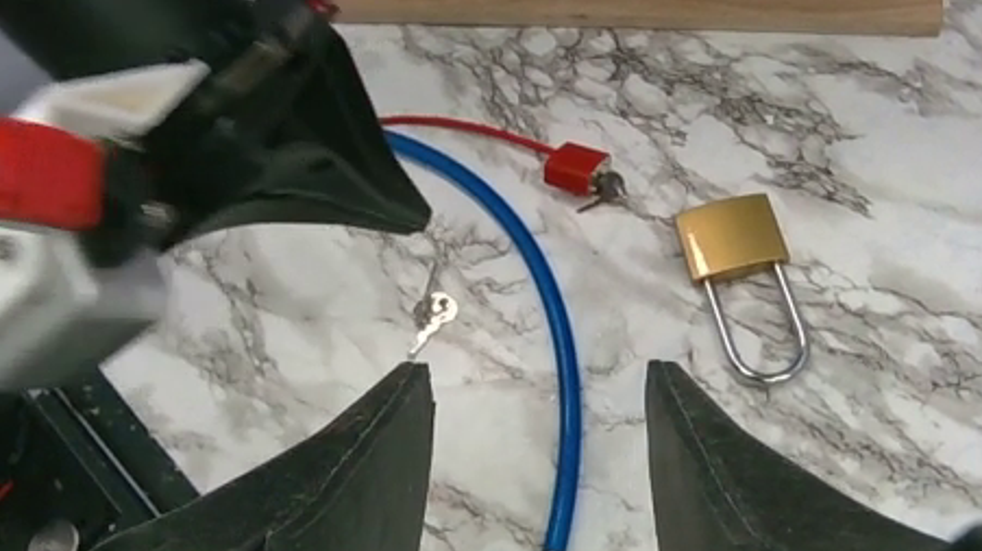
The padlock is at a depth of 49.1 centimeters.
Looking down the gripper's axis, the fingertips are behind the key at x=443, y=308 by 23.6 centimeters.
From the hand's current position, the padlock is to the right.
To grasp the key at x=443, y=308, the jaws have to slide left.
